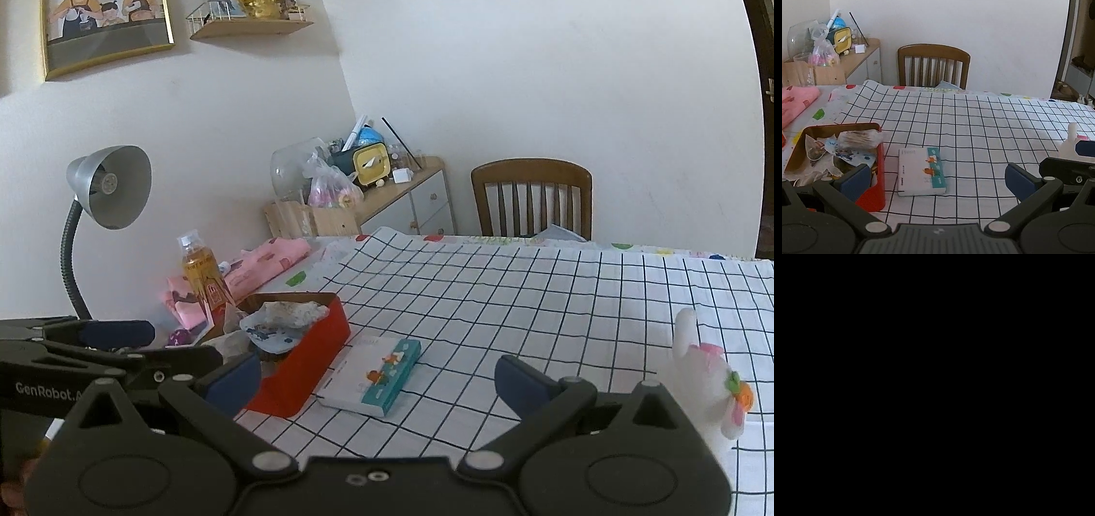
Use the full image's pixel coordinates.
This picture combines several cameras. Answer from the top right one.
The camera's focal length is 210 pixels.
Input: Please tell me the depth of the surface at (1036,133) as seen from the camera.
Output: approximately 21 inches
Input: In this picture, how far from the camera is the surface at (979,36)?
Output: approximately 49 inches
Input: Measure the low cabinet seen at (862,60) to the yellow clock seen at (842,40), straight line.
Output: approximately 8 inches
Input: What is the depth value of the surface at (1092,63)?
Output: approximately 92 inches
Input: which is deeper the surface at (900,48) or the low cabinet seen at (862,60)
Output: the surface at (900,48)
